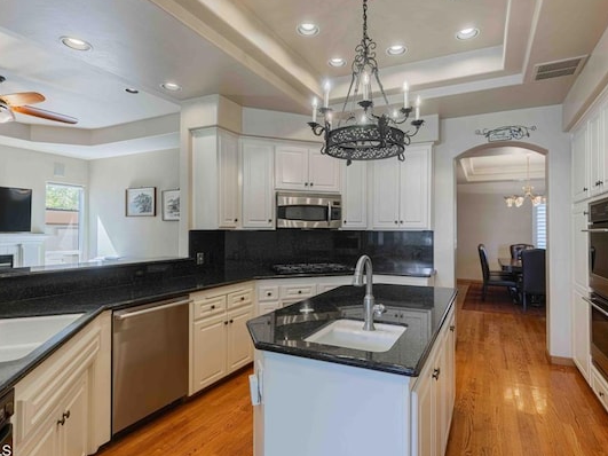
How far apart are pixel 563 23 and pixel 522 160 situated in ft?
17.9

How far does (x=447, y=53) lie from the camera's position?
3.06 metres

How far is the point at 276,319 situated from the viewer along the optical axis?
5.75ft

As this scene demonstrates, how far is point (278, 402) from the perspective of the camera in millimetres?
1397

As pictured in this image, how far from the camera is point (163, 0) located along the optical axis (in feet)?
6.74

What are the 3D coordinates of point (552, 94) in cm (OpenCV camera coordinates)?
(239, -128, 316)

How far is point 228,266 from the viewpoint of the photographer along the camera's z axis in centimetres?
394

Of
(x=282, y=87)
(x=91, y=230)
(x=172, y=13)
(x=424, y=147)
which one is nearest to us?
(x=172, y=13)

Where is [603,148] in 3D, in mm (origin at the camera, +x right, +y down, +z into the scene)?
(2243, -594, 2434)

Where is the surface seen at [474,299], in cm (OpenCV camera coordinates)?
(338, 142, 662)

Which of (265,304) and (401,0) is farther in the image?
(265,304)

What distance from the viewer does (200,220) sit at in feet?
11.6

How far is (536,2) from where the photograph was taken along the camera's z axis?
2.04 metres

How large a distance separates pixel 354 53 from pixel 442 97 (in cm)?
98

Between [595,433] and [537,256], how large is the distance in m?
3.65

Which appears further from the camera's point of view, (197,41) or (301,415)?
(197,41)

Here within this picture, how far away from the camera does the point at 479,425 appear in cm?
234

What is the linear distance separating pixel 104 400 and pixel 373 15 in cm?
314

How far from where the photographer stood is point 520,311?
5.51 meters

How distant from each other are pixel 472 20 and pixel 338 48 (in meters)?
1.07

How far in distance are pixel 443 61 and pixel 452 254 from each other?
2.02 metres

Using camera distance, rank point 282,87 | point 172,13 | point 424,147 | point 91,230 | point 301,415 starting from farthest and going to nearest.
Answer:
point 91,230, point 424,147, point 282,87, point 172,13, point 301,415

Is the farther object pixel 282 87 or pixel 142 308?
pixel 282 87
